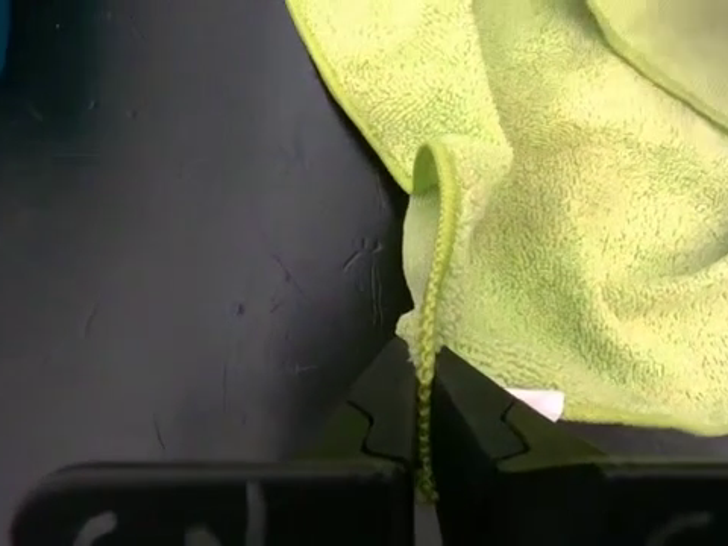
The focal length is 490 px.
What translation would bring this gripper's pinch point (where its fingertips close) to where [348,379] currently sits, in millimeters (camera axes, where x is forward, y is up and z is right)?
(89, -23, -18)

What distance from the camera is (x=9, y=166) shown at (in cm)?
19.8

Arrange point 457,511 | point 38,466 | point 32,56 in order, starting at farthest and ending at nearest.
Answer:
point 32,56
point 38,466
point 457,511

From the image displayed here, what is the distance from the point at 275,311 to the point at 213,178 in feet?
0.203

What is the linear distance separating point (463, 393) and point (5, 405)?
0.186m

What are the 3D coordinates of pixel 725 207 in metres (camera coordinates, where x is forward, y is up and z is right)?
(0.190, 0.026, 0.143)

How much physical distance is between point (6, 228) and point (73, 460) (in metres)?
0.094

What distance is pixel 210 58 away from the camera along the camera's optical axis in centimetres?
21.4

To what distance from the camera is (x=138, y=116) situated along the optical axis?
0.207 metres

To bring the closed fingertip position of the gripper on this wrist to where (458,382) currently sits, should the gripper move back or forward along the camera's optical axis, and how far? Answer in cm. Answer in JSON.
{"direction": "back", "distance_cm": 2.9}

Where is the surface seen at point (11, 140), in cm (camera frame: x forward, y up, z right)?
(20.0, 5.4, -14.3)

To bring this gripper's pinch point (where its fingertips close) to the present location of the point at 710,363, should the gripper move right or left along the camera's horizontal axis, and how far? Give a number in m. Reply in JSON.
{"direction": "right", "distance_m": 0.116}

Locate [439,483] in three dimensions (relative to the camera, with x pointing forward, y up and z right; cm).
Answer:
(8.5, -3.7, 1.3)

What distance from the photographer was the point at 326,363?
0.198 metres

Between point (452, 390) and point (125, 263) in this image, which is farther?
point (125, 263)

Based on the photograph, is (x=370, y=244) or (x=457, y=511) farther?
(x=370, y=244)

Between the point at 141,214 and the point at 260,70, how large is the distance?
0.080m

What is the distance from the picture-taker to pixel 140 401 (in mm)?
188

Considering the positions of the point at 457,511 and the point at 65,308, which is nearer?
the point at 457,511

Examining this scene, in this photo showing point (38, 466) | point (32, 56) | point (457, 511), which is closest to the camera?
point (457, 511)

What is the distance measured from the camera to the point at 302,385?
0.642 ft

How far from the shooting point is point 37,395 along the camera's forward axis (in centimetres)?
18.4

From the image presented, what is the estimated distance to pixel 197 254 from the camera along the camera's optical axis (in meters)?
0.200

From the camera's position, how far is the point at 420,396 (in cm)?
8.7

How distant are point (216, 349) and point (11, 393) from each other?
7.6cm

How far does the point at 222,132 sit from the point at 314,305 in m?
0.084

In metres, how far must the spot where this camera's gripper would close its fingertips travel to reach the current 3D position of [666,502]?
0.075
